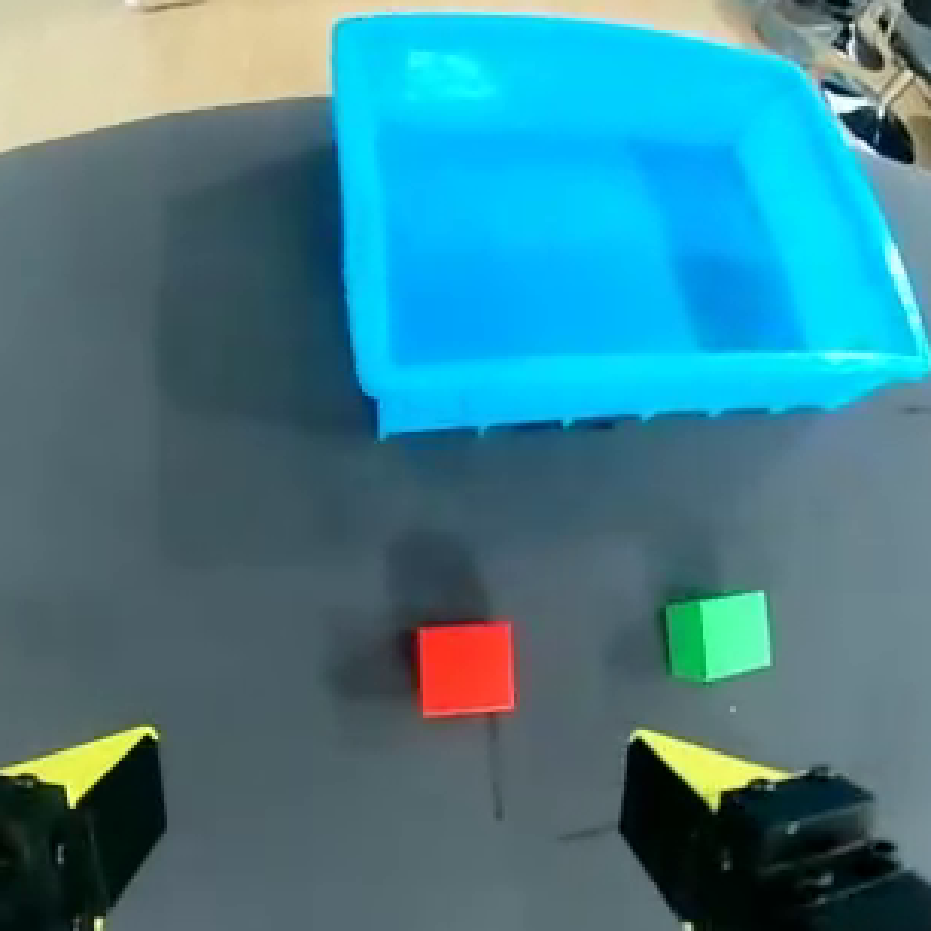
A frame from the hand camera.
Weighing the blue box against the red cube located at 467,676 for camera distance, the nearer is the red cube.
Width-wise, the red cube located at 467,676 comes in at 31 mm.
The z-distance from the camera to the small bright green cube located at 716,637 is 204 mm.
